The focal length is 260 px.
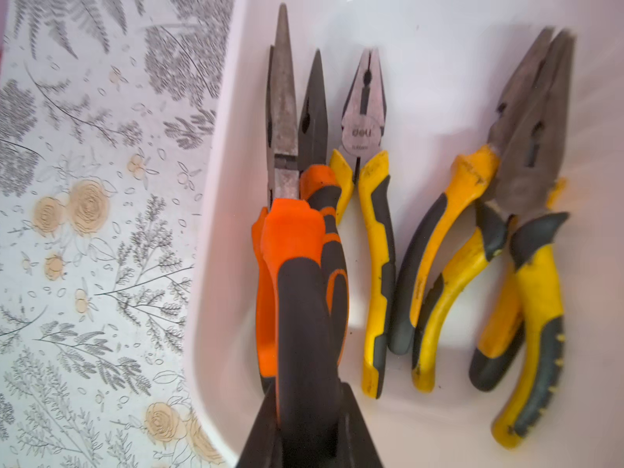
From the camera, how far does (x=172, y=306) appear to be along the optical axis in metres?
0.18

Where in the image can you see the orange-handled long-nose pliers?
(298, 259)

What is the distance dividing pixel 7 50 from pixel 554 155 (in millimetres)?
388

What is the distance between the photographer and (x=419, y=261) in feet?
0.43

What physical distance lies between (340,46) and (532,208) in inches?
4.94

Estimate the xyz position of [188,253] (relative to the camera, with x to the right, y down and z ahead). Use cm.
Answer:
(-8.5, 1.3, 18.2)

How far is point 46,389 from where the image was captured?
212mm

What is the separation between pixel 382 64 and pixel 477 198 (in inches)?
3.38

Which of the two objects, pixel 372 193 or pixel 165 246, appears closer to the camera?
pixel 372 193

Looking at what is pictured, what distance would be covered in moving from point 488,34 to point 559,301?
12.6 cm

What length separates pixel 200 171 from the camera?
18.1 cm

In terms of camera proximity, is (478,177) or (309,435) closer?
(309,435)

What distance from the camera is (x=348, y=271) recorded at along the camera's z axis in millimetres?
153

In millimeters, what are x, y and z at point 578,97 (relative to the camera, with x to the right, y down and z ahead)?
(132, -63, 128)

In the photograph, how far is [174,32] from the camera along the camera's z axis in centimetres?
18.8

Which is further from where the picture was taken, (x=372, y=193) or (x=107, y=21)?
(x=107, y=21)

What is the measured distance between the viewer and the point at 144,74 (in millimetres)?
193

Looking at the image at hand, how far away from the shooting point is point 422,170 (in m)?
0.14

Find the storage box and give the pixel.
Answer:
(213,291)
